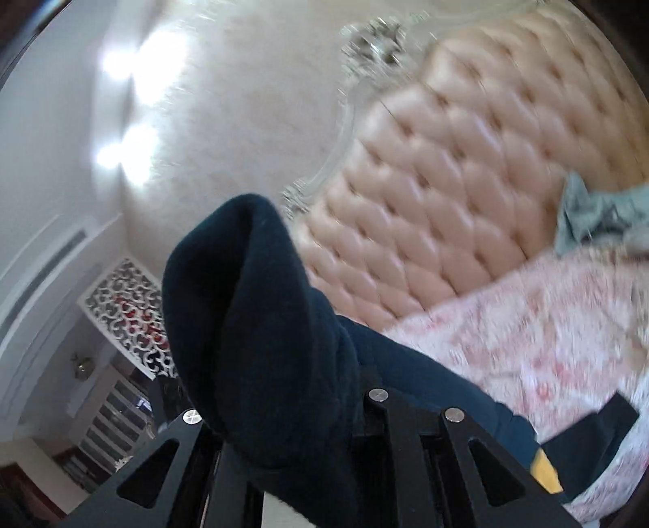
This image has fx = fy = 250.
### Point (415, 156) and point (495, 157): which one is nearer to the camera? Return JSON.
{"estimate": "point (495, 157)"}

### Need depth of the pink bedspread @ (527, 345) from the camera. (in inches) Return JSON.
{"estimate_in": 14.1}

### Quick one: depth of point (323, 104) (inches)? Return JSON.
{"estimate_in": 31.8}

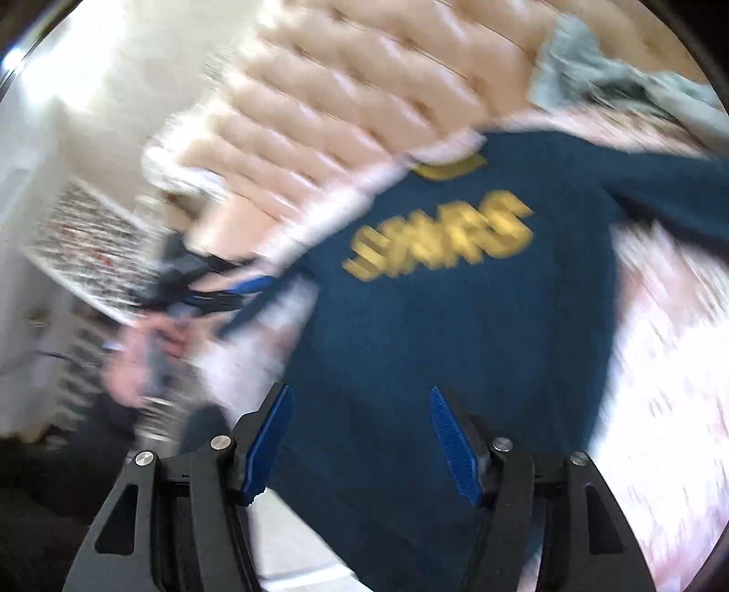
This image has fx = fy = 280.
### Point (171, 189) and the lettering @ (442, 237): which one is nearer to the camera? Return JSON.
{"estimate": "lettering @ (442, 237)"}

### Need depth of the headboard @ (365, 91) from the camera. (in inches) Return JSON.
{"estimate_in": 17.3}

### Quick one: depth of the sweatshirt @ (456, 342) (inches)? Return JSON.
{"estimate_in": 7.3}

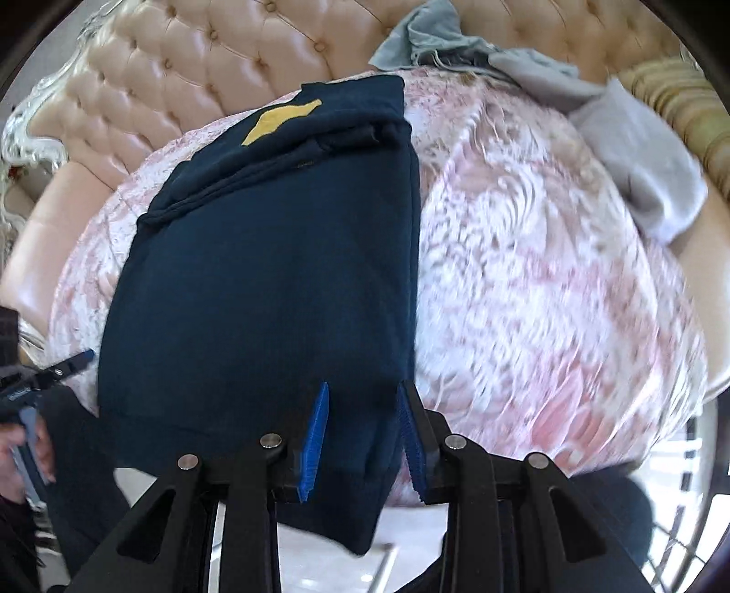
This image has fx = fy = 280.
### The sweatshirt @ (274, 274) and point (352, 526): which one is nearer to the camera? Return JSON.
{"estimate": "point (352, 526)"}

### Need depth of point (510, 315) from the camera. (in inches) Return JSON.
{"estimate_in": 5.6}

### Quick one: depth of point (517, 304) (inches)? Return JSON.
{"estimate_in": 5.7}

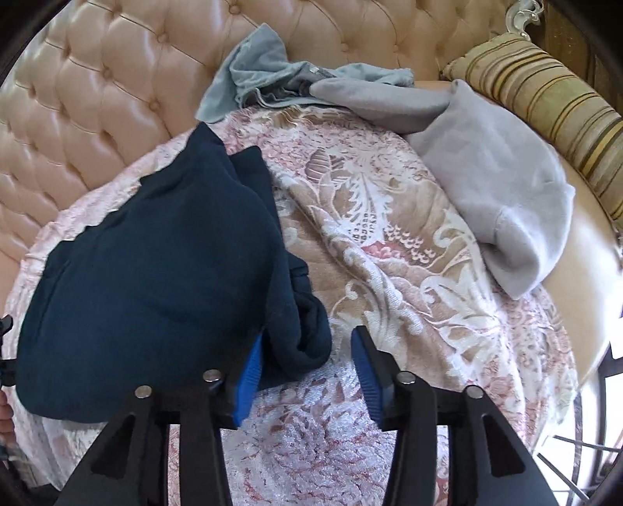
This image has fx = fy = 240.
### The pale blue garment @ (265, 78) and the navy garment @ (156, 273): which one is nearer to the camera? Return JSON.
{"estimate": "navy garment"}

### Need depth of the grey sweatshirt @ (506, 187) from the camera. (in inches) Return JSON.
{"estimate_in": 4.9}

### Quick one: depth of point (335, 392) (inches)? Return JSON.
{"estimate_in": 4.5}

